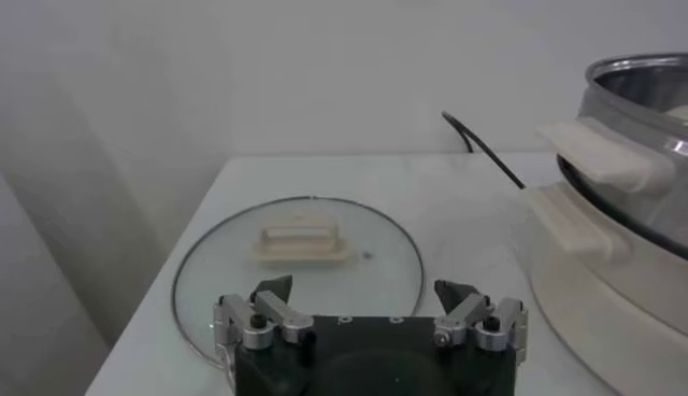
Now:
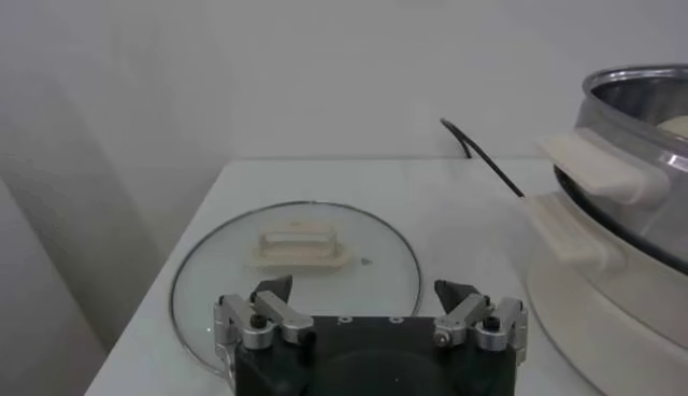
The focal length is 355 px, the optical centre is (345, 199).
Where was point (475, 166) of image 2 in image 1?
[477, 159]
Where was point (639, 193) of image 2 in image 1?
[644, 180]
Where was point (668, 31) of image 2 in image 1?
[671, 20]
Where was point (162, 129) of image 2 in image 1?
[162, 126]
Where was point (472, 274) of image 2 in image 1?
[475, 267]
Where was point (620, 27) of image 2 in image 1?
[623, 16]
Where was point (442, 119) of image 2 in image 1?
[442, 112]
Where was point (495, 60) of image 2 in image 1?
[495, 52]
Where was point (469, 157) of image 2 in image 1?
[470, 151]
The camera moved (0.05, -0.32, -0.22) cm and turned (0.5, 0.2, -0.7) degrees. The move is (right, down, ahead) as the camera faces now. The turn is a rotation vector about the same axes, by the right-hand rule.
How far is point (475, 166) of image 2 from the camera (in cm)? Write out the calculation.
Match in image 1: (477, 159)
Lens distortion: small
Without the rotation = (477, 159) rotated by (-0.5, -0.2, 0.7) degrees = (476, 164)
Parallax in y = 164 - 166 = -2 px, too small to triangulate
Depth by eye ≈ 63.0 cm
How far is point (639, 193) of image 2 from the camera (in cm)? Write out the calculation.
Match in image 1: (644, 180)
Lens distortion: small
Without the rotation = (644, 180) rotated by (-0.5, -0.2, 0.7) degrees = (642, 187)
Parallax in y = 187 - 193 = -6 px, too small to triangulate
Depth by eye ≈ 21.5 cm
